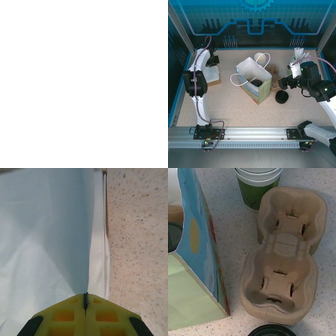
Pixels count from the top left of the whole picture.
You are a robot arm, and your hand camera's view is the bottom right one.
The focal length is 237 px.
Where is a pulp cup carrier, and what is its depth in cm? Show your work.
Pixel: (284, 254)
Edge pixels: (272, 322), (293, 187)
Apparent span = sqrt((293 - 272)^2 + (322 - 187)^2) = 137 px
Actual span ≈ 21.8 cm
Distance = focal length * actual span / apparent span = 237 * 21.8 / 137 = 37.7 cm
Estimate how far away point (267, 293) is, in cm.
36.2
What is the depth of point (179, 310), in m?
0.291
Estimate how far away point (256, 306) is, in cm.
31.4
